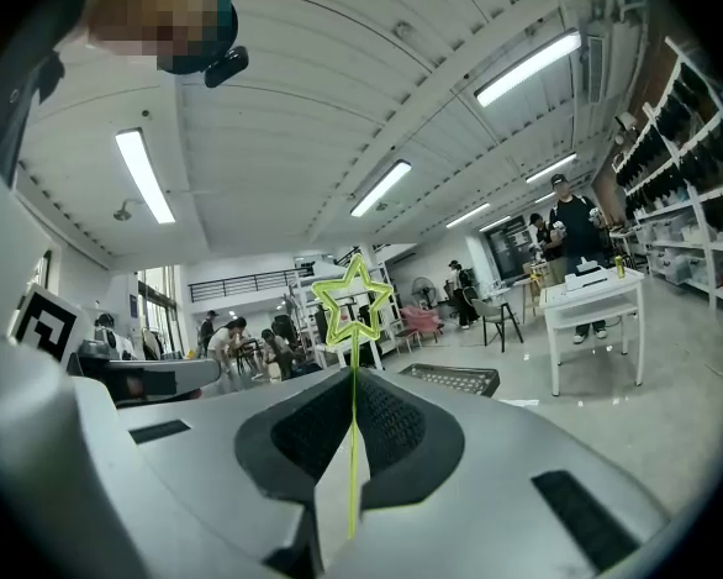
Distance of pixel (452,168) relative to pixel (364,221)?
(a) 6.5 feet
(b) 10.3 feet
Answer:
a
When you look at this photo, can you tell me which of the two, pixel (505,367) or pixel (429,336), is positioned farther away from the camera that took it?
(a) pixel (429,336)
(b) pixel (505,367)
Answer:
a
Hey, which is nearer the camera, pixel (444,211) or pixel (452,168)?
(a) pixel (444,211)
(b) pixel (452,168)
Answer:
b
